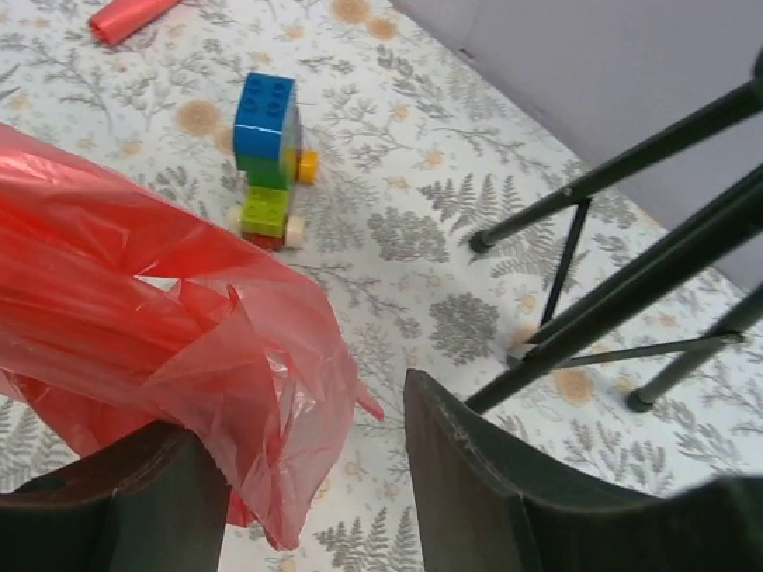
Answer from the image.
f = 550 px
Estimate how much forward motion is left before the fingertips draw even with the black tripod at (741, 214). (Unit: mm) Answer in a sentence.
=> Along the tool axis, the black tripod at (741, 214) sits beyond the tool tip by 60 millimetres.
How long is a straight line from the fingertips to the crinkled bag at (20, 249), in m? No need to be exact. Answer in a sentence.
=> Distance from the claw tips to the crinkled bag at (20, 249) is estimated at 0.08 metres.
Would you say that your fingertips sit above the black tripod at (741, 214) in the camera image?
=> No.
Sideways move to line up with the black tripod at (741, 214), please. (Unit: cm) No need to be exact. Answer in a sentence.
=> Measured sideways from the fingers, the position of the black tripod at (741, 214) is 14 centimetres to the right.
